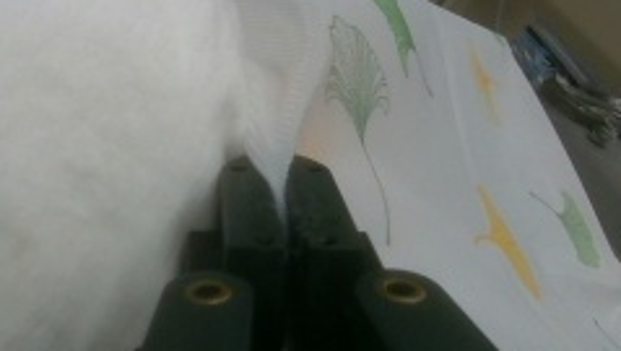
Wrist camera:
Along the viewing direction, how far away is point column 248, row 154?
11.9 cm
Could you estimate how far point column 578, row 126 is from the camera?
208.6 cm
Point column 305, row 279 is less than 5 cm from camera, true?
no
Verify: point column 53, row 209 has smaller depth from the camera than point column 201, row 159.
yes
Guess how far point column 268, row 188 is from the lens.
9.8 cm
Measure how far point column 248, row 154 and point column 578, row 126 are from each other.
217.3 cm
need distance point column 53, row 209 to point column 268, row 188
3.7 cm
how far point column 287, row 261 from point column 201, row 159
4.2 cm
